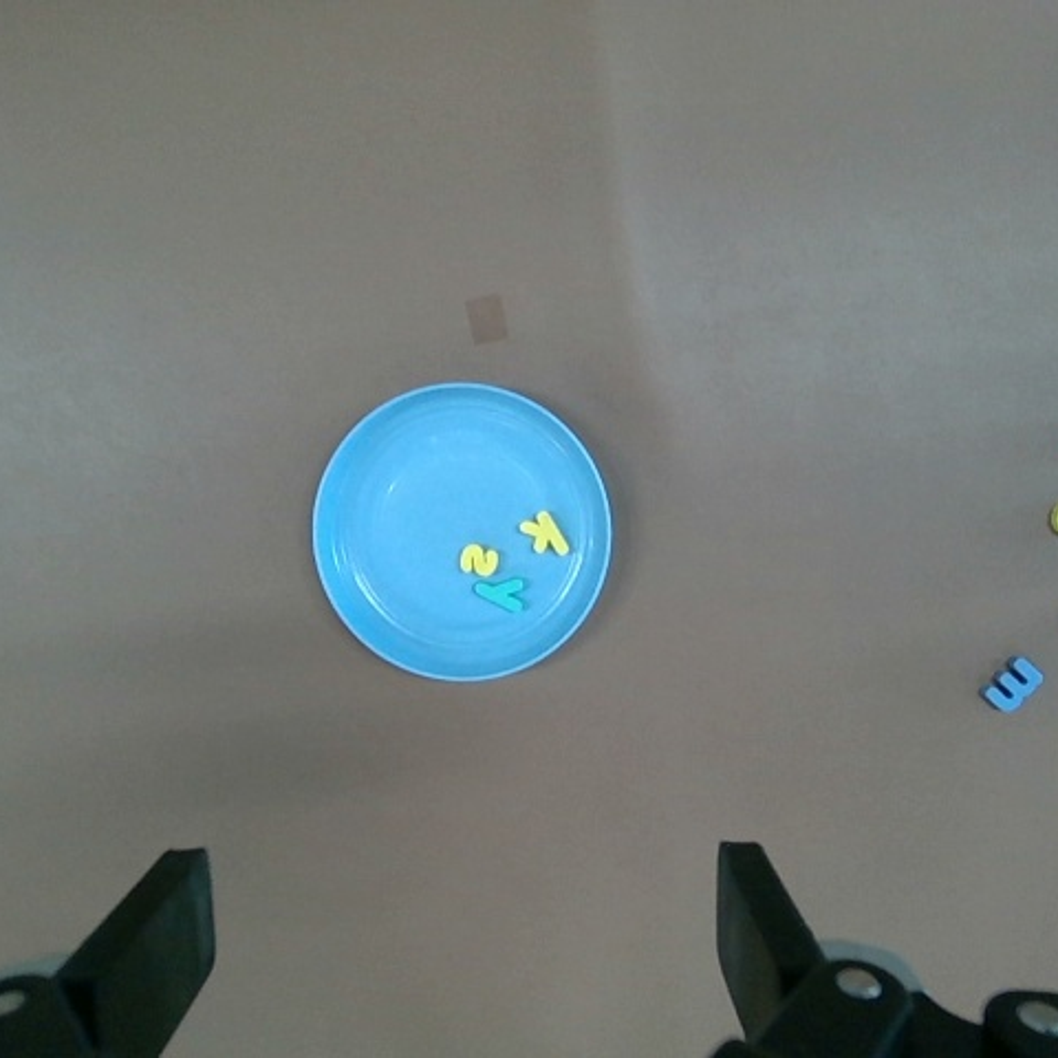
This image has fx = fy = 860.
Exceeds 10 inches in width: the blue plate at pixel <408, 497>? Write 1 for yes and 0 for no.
0
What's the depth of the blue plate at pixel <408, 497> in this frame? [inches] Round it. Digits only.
23
